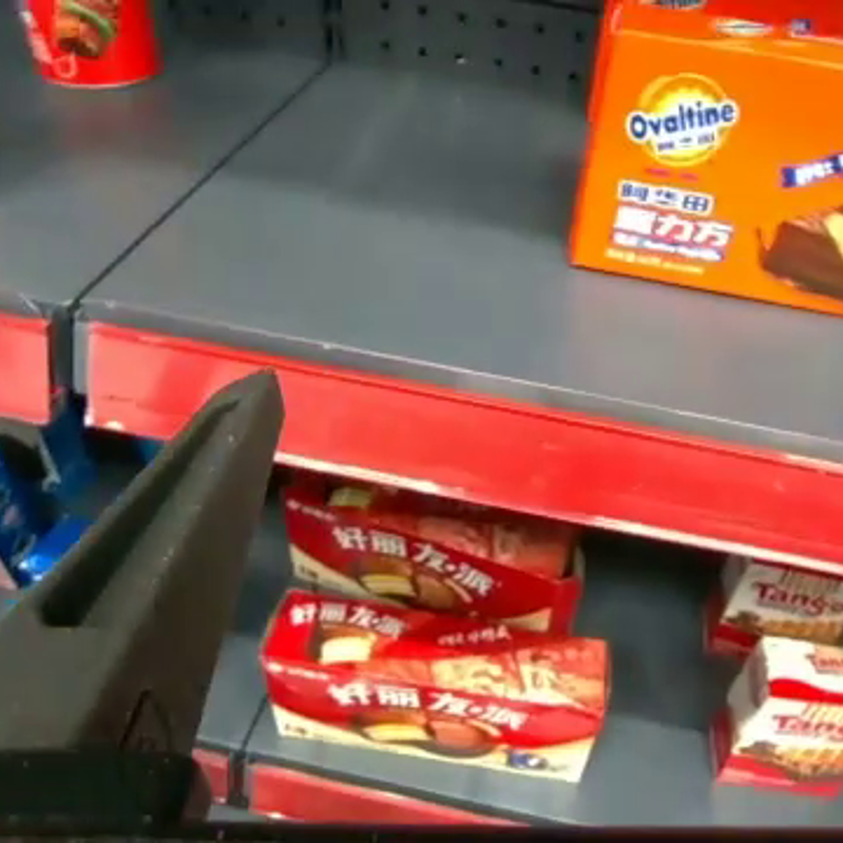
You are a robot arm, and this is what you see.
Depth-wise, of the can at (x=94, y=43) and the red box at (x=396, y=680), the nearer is the can.
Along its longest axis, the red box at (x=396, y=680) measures 232 mm.
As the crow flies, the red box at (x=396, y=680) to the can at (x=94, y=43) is 419 mm.
